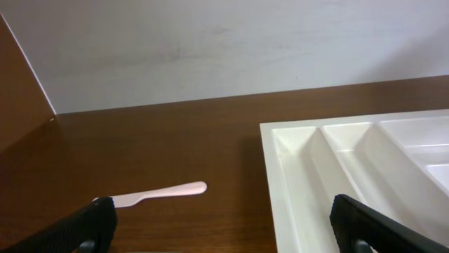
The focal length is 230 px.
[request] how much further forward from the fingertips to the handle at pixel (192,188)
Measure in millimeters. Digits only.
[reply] 188
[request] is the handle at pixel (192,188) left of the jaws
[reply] yep
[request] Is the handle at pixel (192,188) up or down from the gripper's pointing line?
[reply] down
